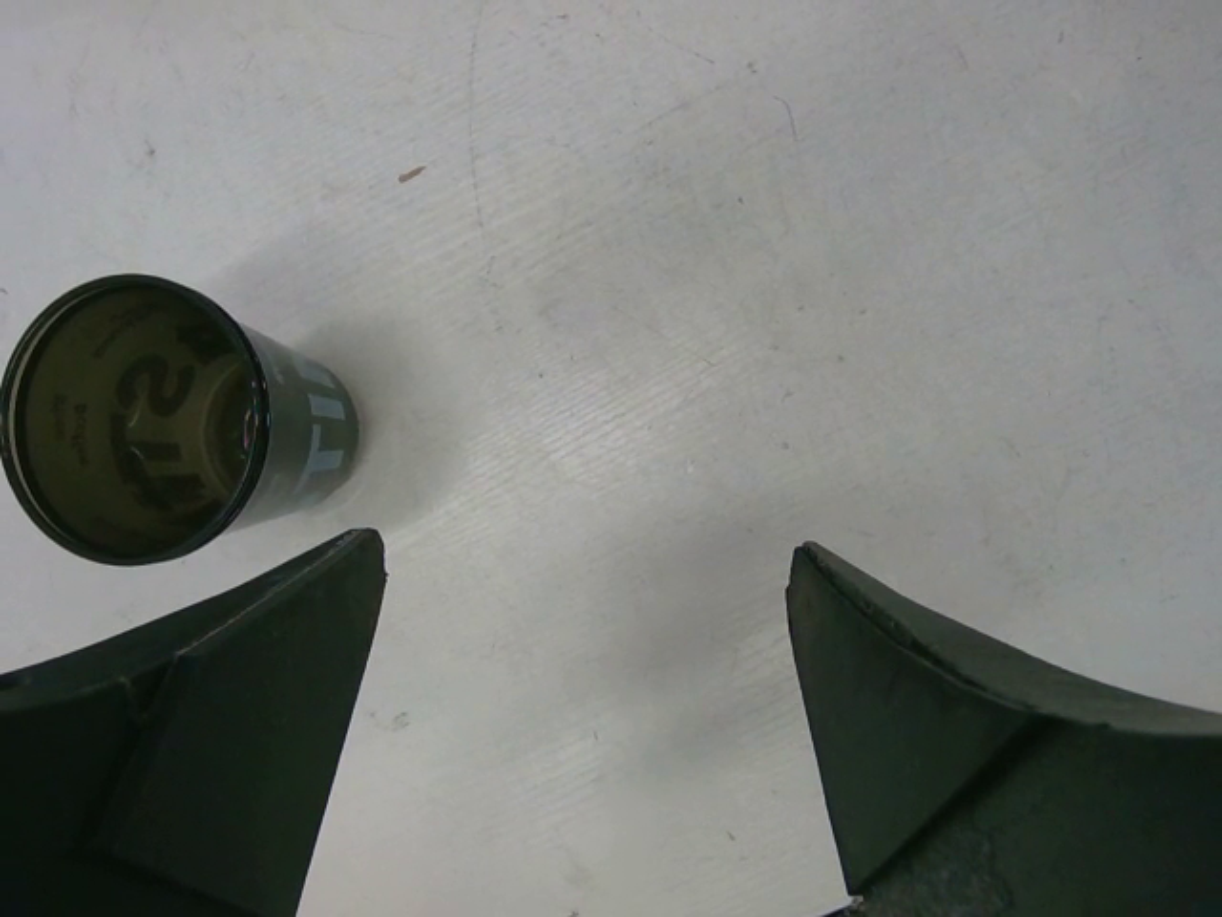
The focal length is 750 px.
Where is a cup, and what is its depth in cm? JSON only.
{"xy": [163, 428], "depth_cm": 28.8}
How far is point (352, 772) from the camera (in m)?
0.318
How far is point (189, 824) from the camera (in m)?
0.084
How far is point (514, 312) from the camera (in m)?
0.310
